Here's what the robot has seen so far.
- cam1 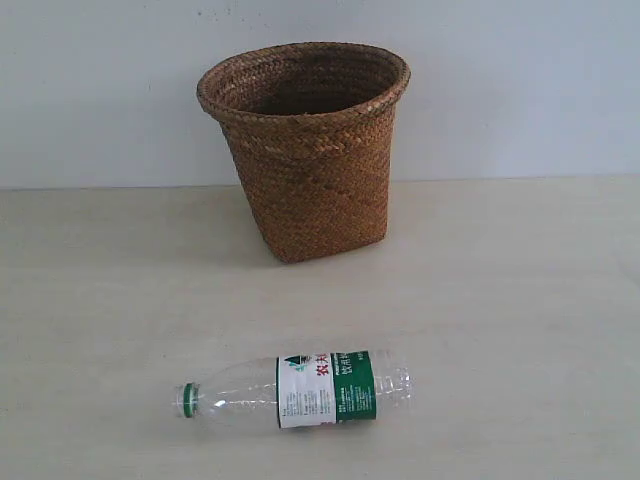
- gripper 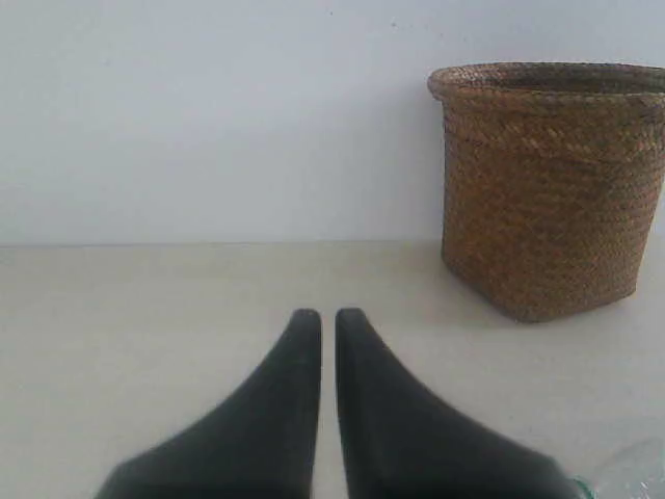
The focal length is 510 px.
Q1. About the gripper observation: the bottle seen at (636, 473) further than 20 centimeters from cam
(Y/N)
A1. Y

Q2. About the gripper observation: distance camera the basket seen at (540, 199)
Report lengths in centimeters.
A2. 46.0 centimeters

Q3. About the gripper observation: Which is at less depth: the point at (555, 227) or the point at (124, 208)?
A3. the point at (555, 227)

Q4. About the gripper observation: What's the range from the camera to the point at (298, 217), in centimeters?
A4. 68.6 centimeters

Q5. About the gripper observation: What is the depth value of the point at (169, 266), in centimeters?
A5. 63.6 centimeters

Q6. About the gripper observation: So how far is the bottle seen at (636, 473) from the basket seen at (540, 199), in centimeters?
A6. 22.3 centimeters

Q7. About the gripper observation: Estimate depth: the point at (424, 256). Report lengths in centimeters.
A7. 67.1 centimeters

